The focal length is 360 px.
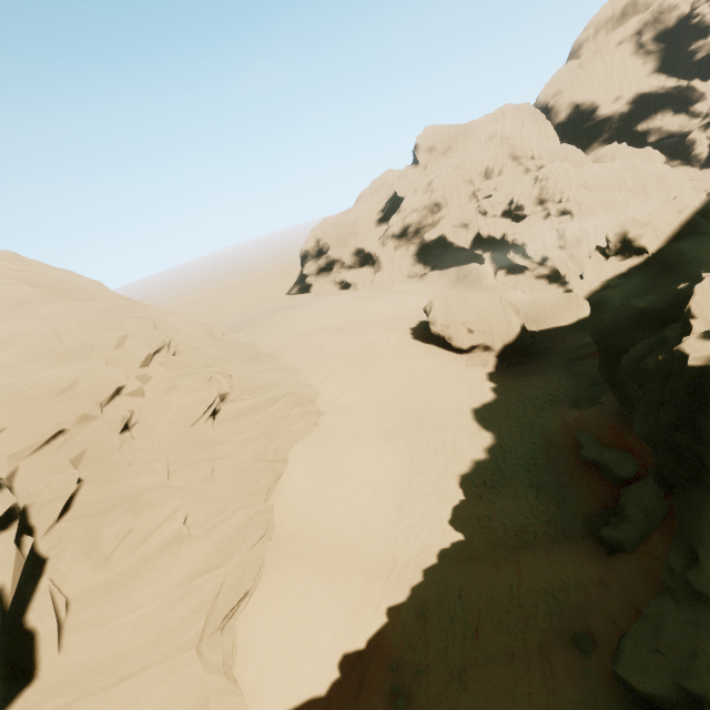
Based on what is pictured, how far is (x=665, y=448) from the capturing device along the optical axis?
1205cm

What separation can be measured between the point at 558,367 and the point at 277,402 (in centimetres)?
2334

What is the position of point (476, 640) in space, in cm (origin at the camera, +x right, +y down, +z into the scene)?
(421, 990, 1230)

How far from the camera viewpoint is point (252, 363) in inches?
1206

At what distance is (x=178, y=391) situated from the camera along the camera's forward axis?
1652 centimetres

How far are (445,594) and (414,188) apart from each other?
76760 mm

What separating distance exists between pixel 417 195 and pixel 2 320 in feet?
228

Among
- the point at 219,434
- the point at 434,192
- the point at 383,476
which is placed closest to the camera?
the point at 219,434

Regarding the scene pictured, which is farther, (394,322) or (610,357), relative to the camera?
(394,322)

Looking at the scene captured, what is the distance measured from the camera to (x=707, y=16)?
63.1 m

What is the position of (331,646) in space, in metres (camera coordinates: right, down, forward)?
(-0.80, 9.79, 11.93)

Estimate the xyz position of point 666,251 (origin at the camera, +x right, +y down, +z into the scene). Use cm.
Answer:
(1911, -637, 2180)

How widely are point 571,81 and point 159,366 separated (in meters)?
99.4

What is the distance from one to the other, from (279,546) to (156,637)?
618cm

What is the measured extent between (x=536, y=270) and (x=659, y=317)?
1302 inches

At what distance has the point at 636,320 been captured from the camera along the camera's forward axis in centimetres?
1759

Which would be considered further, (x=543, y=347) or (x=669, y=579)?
(x=543, y=347)

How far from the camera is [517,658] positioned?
1152 centimetres

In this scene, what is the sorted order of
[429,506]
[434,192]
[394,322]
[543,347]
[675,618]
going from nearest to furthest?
[675,618] → [429,506] → [543,347] → [394,322] → [434,192]

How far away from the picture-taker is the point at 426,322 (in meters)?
41.2

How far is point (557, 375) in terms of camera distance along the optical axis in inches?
1139

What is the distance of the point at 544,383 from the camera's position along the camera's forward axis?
2827 cm

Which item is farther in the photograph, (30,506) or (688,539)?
(688,539)
